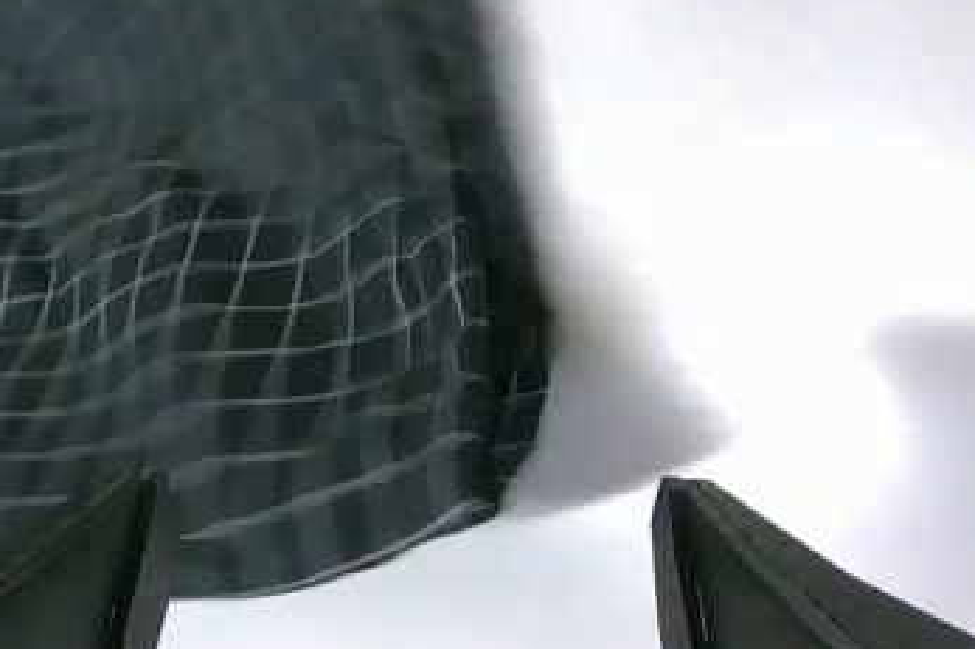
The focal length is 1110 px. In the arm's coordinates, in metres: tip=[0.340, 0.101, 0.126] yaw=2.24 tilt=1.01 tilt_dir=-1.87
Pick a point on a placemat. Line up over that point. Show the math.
Placemat: pixel (94, 318)
Going straight down, the gripper lands at: (780, 414)
Error right in the image ≈ -0.218 m
Error up in the image ≈ 0.012 m
Image right, in the arm's axes = (cos(yaw), sin(yaw)) = (cos(2.24), sin(2.24)) = (-0.620, 0.784)
Image up, in the arm's axes = (-sin(yaw), cos(yaw)) = (-0.784, -0.620)
Move = error right * image right + error up * image up = -0.218 * (-0.620, 0.784) + 0.012 * (-0.784, -0.620) = (0.126, -0.178) m
Target = tip + move = (0.340, 0.101) + (0.126, -0.178) = (0.466, -0.077) m
Distance to move = sqrt(0.126^2 + (-0.178)^2) = 0.218 m
Lined up to begin with (within 0.02 m)? 0.218 >= 0.02, so no
